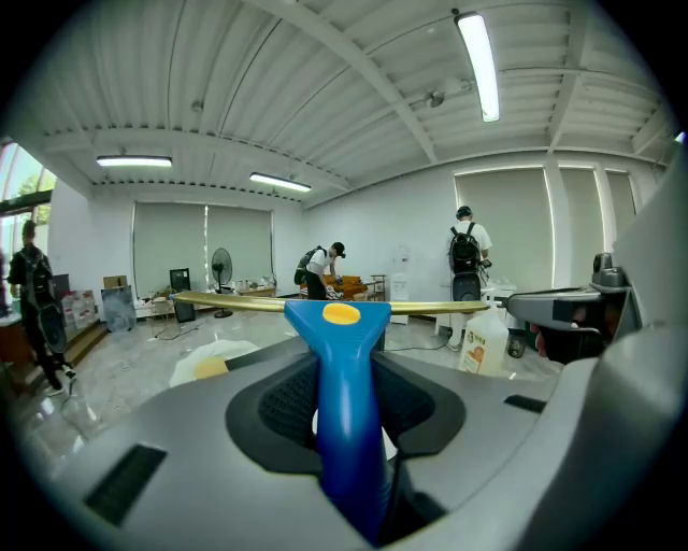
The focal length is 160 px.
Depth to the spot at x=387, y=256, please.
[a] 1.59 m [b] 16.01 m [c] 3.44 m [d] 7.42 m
[c]
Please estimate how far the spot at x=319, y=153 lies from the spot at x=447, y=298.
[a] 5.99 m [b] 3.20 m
[b]
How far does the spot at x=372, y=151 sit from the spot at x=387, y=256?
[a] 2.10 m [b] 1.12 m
[a]
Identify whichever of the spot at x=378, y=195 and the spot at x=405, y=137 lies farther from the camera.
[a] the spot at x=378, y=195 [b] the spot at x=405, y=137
[a]
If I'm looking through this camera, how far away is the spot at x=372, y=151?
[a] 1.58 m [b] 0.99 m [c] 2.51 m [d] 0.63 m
[c]
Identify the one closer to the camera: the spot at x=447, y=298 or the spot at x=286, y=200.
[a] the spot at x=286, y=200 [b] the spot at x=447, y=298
[b]
